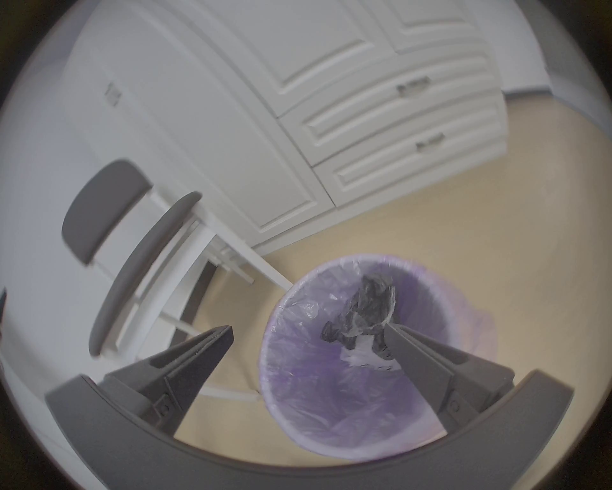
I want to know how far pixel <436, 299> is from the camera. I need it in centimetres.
13.1 centimetres
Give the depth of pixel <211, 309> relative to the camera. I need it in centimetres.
83.0 centimetres
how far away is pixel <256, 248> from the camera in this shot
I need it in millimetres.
828 millimetres
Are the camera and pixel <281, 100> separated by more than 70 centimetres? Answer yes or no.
No
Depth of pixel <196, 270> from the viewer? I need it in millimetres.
1009 millimetres
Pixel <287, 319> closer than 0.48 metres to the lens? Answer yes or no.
Yes
